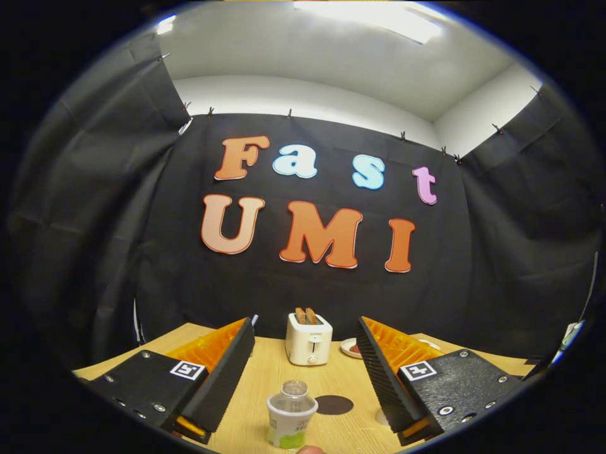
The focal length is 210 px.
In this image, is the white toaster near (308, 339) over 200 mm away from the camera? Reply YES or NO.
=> YES.
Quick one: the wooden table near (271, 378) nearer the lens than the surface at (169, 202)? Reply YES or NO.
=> YES.
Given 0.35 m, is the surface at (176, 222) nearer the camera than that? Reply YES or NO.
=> NO.
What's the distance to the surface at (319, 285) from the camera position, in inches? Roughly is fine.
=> About 32 in from the camera.
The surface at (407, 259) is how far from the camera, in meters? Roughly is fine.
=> It's roughly 0.91 m from the lens.
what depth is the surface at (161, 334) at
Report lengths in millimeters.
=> Roughly 644 mm from the viewpoint.
